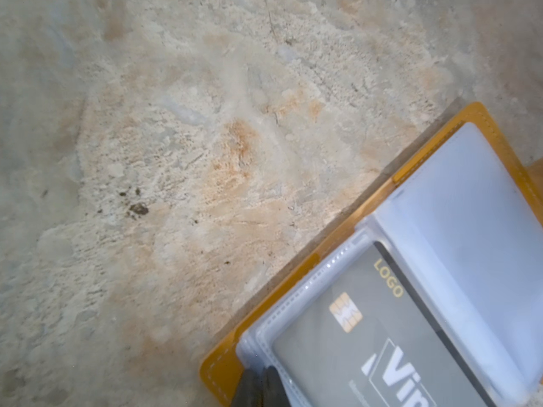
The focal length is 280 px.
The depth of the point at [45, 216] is 90 mm.
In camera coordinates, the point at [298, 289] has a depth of 98 mm.
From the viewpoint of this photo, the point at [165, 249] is 98 mm away.
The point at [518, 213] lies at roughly 133 mm from the camera.
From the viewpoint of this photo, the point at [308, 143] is 119 mm away.
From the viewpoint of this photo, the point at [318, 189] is 116 mm away.
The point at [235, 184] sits 108 mm from the camera.
